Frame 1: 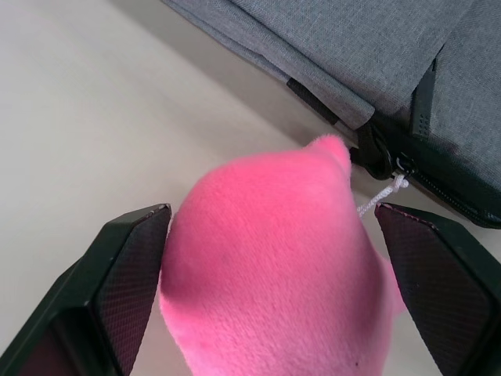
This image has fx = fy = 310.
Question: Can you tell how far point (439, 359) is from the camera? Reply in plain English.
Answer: The z-distance from the camera to point (439, 359) is 6.9 cm.

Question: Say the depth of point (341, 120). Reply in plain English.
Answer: From the lens, point (341, 120) is about 14.6 cm away.

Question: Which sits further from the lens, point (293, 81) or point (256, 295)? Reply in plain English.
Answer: In terms of distance to the camera, between point (256, 295) and point (293, 81) the larger belongs to point (293, 81).

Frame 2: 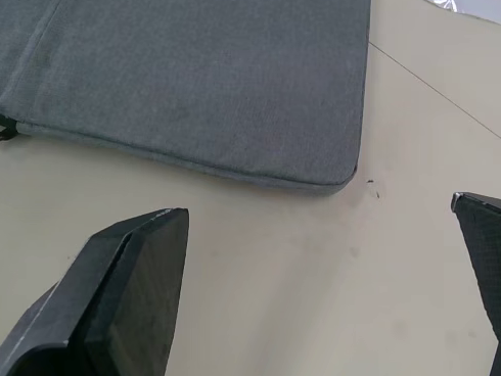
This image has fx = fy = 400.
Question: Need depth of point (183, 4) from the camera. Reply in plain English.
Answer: Looking through the camera, point (183, 4) is about 25.1 cm away.

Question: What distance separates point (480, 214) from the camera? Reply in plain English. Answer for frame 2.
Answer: Along the camera's viewing axis, point (480, 214) is 8.7 cm out.

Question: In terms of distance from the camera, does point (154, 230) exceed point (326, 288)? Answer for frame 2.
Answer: no

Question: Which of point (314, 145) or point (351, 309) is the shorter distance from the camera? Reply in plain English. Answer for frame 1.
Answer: The nearer to the camera, of point (314, 145) and point (351, 309), is point (351, 309).

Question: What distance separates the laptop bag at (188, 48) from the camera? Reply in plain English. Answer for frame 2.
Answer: Measured from the camera, the laptop bag at (188, 48) is 24.2 cm away.

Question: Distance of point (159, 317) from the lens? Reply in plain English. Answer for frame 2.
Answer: The distance between the lens and point (159, 317) is 7.9 cm.

